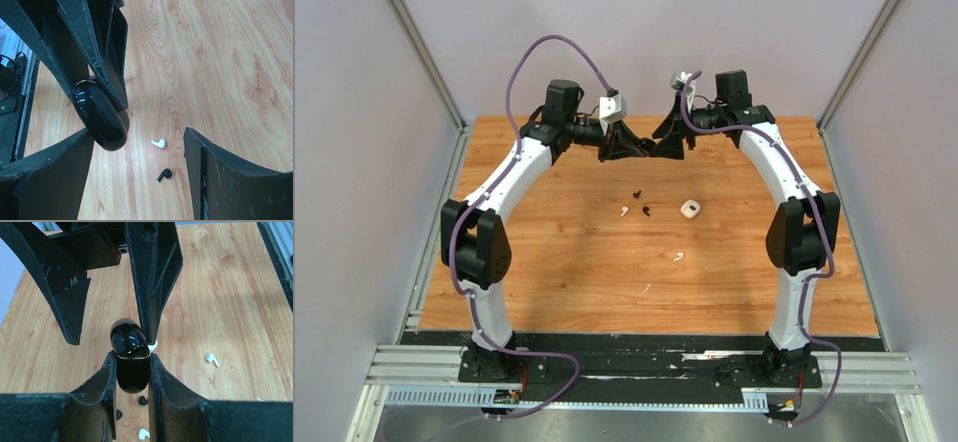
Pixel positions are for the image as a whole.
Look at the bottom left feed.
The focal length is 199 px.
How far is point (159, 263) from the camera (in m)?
0.149
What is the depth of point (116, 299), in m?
0.509
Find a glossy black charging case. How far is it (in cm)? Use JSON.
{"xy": [130, 368], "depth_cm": 12.1}
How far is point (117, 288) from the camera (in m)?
0.526
